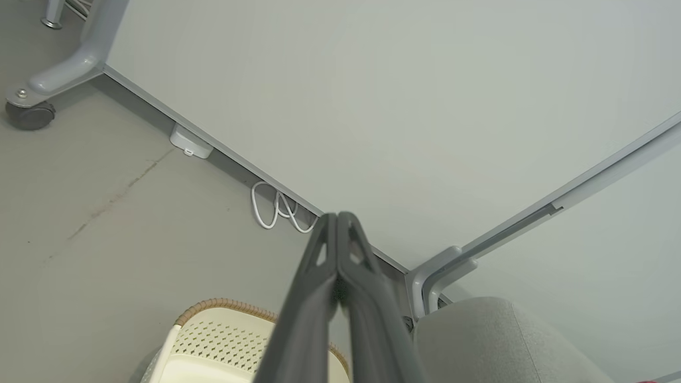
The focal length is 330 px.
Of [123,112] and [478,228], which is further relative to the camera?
[478,228]

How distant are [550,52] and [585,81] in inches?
4.03

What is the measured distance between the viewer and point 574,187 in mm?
755

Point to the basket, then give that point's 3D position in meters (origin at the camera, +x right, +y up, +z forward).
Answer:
[213, 382], at (-0.194, -0.294, 0.483)

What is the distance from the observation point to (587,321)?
1029mm

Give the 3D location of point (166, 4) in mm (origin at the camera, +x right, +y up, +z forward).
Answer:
(-312, 338, 581)

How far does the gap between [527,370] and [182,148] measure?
0.824m

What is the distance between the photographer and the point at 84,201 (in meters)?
0.536

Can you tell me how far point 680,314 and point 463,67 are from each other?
1132 mm

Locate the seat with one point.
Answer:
(492,368)

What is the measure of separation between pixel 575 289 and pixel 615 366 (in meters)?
0.554

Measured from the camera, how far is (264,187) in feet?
2.849

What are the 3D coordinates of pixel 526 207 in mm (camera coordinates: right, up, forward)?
(469, -39, 799)

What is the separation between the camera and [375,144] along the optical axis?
0.721m

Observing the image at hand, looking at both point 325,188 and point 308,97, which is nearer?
point 308,97

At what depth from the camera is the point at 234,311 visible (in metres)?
0.432

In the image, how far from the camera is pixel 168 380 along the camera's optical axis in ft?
1.463

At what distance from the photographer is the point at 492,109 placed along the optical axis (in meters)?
0.660

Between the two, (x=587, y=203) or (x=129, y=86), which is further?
(x=587, y=203)
